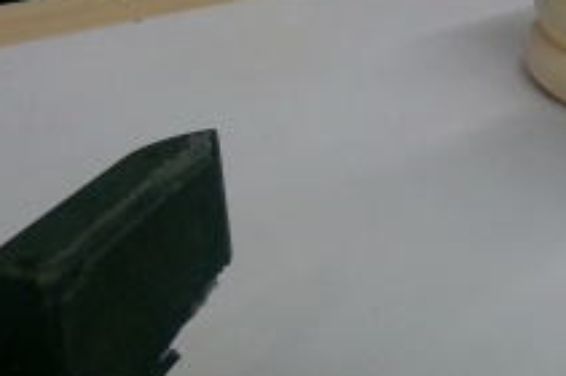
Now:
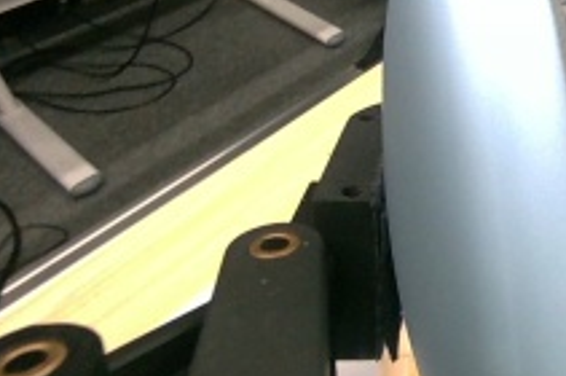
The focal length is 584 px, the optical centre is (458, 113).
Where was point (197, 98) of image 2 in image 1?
hidden
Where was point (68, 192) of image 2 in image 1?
hidden
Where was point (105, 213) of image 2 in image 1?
hidden
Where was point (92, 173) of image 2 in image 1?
hidden
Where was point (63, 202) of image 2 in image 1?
hidden
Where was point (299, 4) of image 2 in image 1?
out of view
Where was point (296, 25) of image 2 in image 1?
hidden
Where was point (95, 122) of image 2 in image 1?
hidden
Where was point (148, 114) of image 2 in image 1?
hidden
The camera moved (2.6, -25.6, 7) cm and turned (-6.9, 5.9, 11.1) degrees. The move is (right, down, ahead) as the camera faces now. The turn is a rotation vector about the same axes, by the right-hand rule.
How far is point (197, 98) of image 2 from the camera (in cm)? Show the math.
Same point in image 1: hidden, so can't triangulate
Depth by eye ≈ 151.0 cm
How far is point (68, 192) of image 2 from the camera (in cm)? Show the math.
Same point in image 1: hidden, so can't triangulate
Depth by eye ≈ 123.7 cm
